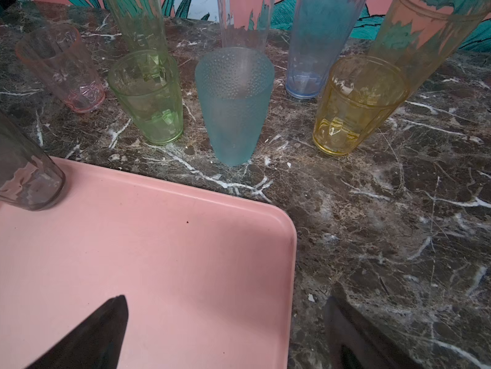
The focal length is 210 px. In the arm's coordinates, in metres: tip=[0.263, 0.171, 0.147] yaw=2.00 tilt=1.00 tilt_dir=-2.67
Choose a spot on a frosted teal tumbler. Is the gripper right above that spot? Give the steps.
Frosted teal tumbler: at (241, 106)
Where the gripper would land: (229, 315)
Error right in the image ≈ 0.017 m
Error up in the image ≈ 0.160 m
Image right, in the arm's axes = (cos(yaw), sin(yaw)) = (cos(2.00), sin(2.00)) = (-0.416, 0.909)
Image up, in the arm's axes = (-sin(yaw), cos(yaw)) = (-0.909, -0.416)
Move = error right × image right + error up × image up = 0.017 × (-0.416, 0.909) + 0.160 × (-0.909, -0.416) = (-0.153, -0.051) m
Goal = tip + move = (0.263, 0.171) + (-0.153, -0.051) = (0.110, 0.120) m
Distance to move = √((-0.153)² + (-0.051)²) = 0.161 m
Lined up (within 0.02 m)? 0.161 ≥ 0.02, so no
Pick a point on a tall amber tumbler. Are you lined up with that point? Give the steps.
Tall amber tumbler: at (421, 32)
Where the gripper would land: (229, 315)
Error right in the image ≈ 0.202 m
Error up in the image ≈ 0.229 m
Image right, in the arm's axes = (cos(yaw), sin(yaw)) = (cos(2.00), sin(2.00)) = (-0.416, 0.909)
Image up, in the arm's axes = (-sin(yaw), cos(yaw)) = (-0.909, -0.416)
Move = error right × image right + error up × image up = 0.202 × (-0.416, 0.909) + 0.229 × (-0.909, -0.416) = (-0.292, 0.088) m
Goal = tip + move = (0.263, 0.171) + (-0.292, 0.088) = (-0.029, 0.259) m
Distance to move = √((-0.292)² + 0.088²) = 0.305 m
Lined up (within 0.02 m)? 0.305 ≥ 0.02, so no
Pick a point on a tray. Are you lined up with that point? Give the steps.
Tray: at (194, 251)
Where the gripper would land: (229, 315)
Error right in the image ≈ -0.039 m
Error up in the image ≈ 0.060 m
Image right, in the arm's axes = (cos(yaw), sin(yaw)) = (cos(2.00), sin(2.00)) = (-0.416, 0.909)
Image up, in the arm's axes = (-sin(yaw), cos(yaw)) = (-0.909, -0.416)
Move = error right × image right + error up × image up = -0.039 × (-0.416, 0.909) + 0.060 × (-0.909, -0.416) = (-0.038, -0.060) m
Goal = tip + move = (0.263, 0.171) + (-0.038, -0.060) = (0.225, 0.111) m
Distance to move = √((-0.038)² + (-0.060)²) = 0.071 m
Lined up (within 0.02 m)? 0.071 ≥ 0.02, so no
